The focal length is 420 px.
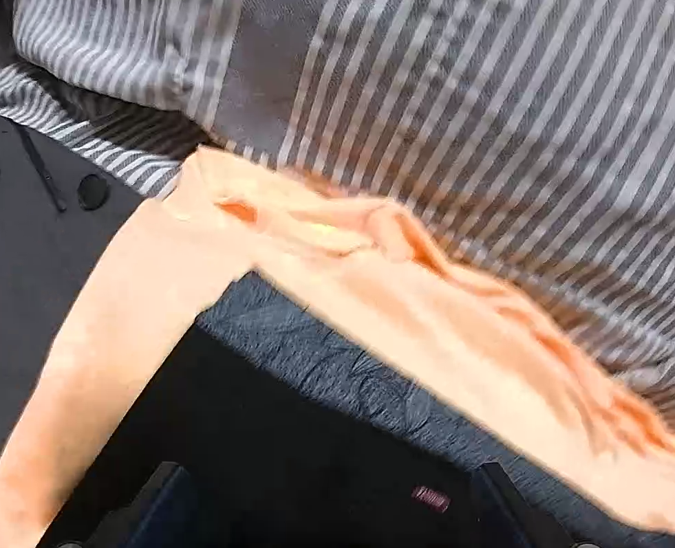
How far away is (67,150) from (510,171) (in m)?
0.316

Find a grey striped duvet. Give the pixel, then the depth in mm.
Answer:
[464,55], 235 mm

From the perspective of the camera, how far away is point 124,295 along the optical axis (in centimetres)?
22.4

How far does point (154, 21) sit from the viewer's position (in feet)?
0.871

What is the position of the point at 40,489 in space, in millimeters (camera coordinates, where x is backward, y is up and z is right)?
(-152, -100, -150)

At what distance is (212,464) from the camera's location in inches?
7.32

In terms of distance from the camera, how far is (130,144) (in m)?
0.309

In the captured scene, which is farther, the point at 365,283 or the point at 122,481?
the point at 365,283

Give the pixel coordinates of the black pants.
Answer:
[298, 454]

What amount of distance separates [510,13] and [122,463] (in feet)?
1.107

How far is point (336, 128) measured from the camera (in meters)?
0.280

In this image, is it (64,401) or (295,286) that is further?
(295,286)

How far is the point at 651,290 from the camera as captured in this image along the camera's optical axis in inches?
10.31

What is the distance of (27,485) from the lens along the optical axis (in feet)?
0.496

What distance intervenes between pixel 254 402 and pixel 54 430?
0.364 ft

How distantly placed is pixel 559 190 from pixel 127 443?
30.0cm

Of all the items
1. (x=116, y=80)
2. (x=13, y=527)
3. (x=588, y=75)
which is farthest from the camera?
(x=116, y=80)

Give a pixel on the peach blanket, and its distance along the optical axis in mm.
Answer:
(395, 289), 297 mm

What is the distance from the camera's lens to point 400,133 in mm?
275

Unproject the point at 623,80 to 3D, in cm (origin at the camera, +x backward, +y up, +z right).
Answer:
(-21.2, 13.7, 18.5)
